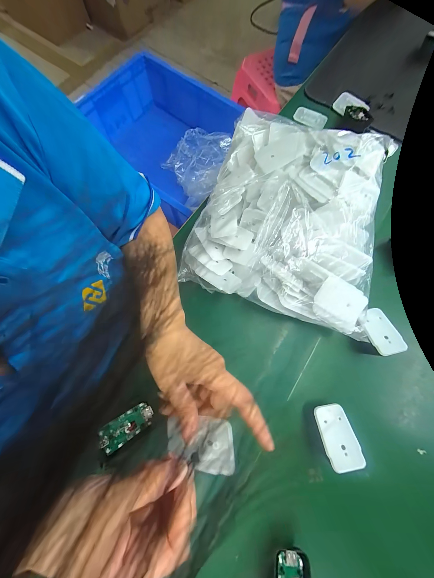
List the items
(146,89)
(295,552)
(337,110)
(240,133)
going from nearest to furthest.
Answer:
(295,552), (240,133), (337,110), (146,89)

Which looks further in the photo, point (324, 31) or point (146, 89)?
point (146, 89)

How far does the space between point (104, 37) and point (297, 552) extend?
3009 millimetres

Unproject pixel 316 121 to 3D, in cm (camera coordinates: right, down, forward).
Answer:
(21.6, -36.5, 42.7)

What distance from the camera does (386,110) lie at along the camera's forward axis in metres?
0.437

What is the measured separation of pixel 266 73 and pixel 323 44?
248 millimetres

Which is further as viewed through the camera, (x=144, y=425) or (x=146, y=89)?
(x=146, y=89)

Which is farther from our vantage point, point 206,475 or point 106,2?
point 106,2

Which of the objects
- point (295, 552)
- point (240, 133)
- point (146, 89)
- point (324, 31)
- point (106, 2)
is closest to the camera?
point (295, 552)

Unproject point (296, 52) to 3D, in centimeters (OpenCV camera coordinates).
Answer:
(24.7, -73.6, 61.1)

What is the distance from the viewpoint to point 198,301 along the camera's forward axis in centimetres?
31.5

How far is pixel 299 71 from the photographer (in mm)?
668

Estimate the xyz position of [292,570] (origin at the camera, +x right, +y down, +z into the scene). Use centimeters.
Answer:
(8.7, 32.6, 22.8)

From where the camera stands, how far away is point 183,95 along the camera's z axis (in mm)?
663

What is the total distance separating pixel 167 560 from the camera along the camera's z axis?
132 mm

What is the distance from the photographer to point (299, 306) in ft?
0.911

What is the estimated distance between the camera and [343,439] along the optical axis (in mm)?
254

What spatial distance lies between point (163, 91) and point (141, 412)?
947 mm

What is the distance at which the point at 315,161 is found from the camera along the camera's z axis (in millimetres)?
288

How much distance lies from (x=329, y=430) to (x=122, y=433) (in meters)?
0.268

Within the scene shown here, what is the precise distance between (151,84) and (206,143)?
12.16 inches

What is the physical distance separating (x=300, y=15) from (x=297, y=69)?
0.110m

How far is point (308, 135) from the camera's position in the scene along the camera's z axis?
31.2cm
